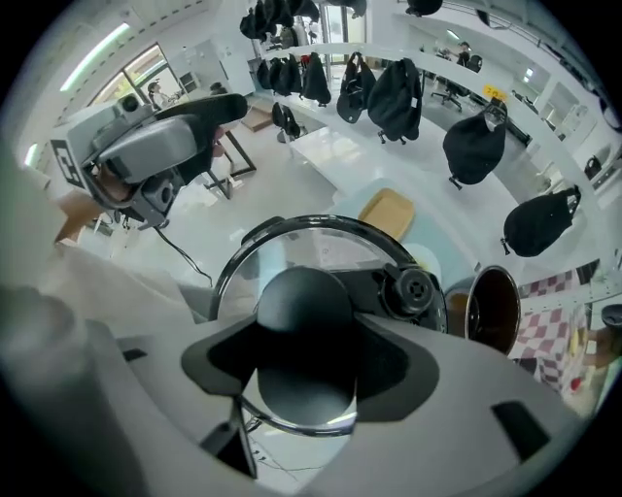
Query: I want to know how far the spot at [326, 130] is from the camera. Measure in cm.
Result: Depth: 132.8 centimetres.
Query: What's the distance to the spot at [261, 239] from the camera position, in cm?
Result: Its depth is about 15.9 centimetres.
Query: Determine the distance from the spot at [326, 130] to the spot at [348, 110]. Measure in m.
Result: They're about 1.063 metres apart.
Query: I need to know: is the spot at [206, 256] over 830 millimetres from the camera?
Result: yes
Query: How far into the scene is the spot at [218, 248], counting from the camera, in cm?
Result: Around 119.4 centimetres.
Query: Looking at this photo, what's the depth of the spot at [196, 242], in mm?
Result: 1242 millimetres or so.
